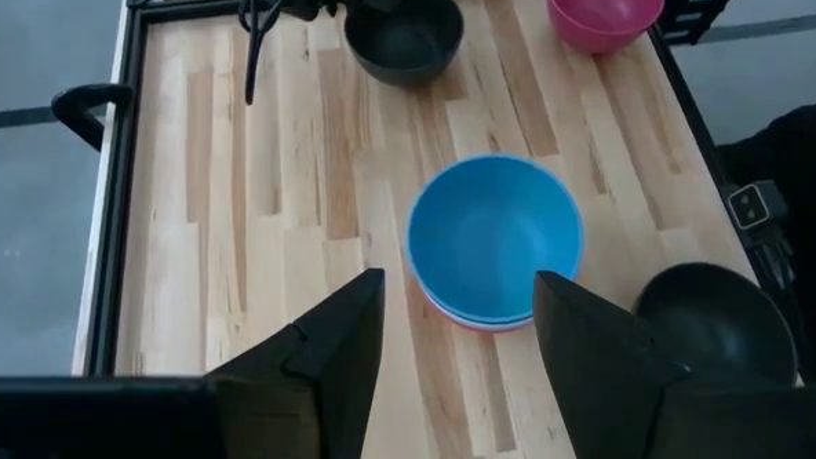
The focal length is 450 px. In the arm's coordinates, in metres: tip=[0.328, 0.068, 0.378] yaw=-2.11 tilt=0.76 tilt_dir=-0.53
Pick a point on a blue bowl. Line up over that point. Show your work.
Blue bowl: pixel (495, 226)
Going straight down, the gripper lands at: (443, 383)
Gap right in the picture ≈ 0.053 m
Gap up in the picture ≈ 0.140 m
Picture right, in the arm's axes = (cos(yaw), sin(yaw)) = (cos(-2.11), sin(-2.11)) = (-0.513, -0.858)
Picture up, in the arm's axes = (-sin(yaw), cos(yaw)) = (0.858, -0.513)
Move = gap right × picture right + gap up × picture up = 0.053 × (-0.513, -0.858) + 0.140 × (0.858, -0.513) = (0.093, -0.117) m
New position = tip + move = (0.328, 0.068) + (0.093, -0.117) = (0.421, -0.049) m
Distance to move = √(0.093² + (-0.117)²) = 0.149 m
Lined up already (within 0.02 m)? 0.149 ≥ 0.02, so no
